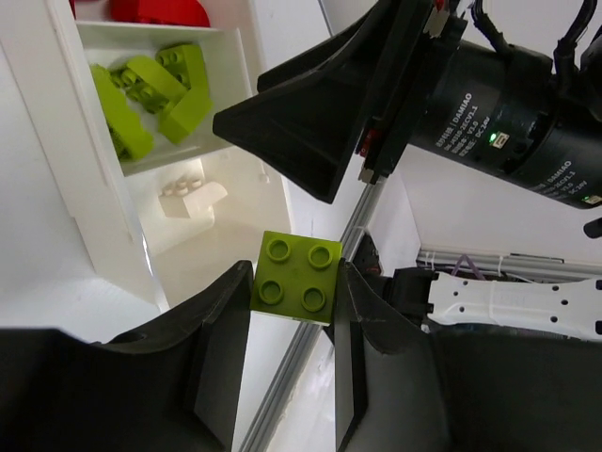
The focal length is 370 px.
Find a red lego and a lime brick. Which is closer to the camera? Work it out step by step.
Red lego: pixel (189, 13), depth ≈ 26.7 cm
Lime brick: pixel (295, 277), depth ≈ 13.9 cm
Compare the depths: 13.9 < 26.7
Closer: lime brick
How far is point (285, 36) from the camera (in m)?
0.452
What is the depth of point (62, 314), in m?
0.260
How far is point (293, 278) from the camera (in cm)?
13.9
